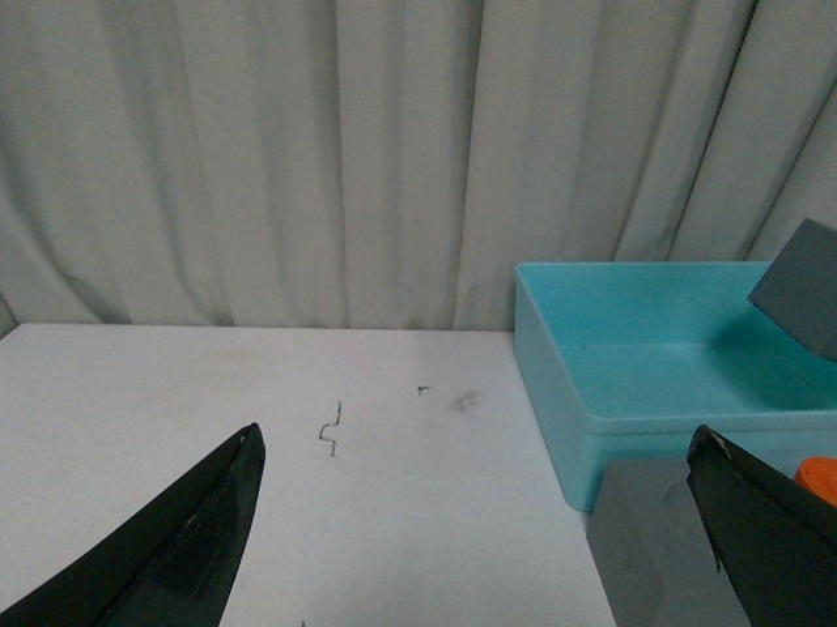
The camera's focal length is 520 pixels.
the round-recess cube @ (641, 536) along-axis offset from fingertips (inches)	4.5
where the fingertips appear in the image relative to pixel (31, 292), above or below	below
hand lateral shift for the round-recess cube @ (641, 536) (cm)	11.7 to the right
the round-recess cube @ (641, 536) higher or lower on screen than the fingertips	lower
